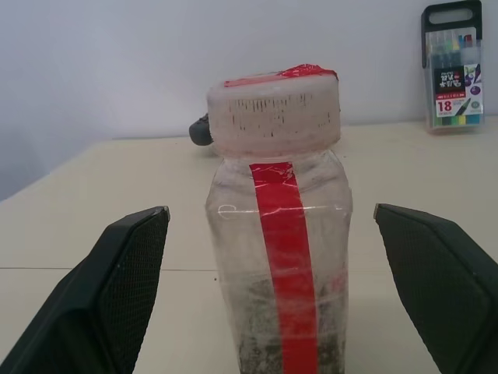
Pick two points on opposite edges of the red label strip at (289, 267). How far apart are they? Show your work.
Actual size ≈ 1.2 cm
Endpoints: (271, 271), (311, 264)
Apparent size = √((311 − 271)² + (271 − 264)²) = 41 px
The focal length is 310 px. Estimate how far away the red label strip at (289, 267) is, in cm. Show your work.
Depth = focal length × actual size ÷ apparent size = 310 × 1.2 ÷ 41 = 9.1 cm
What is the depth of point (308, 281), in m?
0.10
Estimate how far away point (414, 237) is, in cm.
8.0
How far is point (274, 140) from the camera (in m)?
0.08
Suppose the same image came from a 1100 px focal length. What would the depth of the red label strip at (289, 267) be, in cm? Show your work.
Depth = focal length × actual size ÷ apparent size = 1100 × 1.2 ÷ 41 = 32.2 cm
